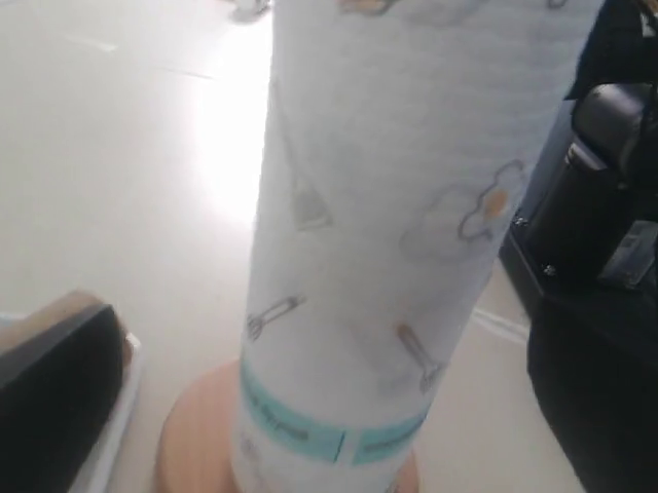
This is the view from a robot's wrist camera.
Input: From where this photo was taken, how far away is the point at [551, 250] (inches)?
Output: 16.3 inches.
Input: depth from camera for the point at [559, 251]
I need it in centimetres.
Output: 40.9 centimetres.
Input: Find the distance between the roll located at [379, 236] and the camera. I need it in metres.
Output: 0.128 metres.
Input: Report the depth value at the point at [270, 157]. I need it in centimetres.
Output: 13.8 centimetres.
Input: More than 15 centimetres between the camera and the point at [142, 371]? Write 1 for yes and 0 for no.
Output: 1
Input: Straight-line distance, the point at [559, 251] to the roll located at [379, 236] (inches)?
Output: 13.0 inches.
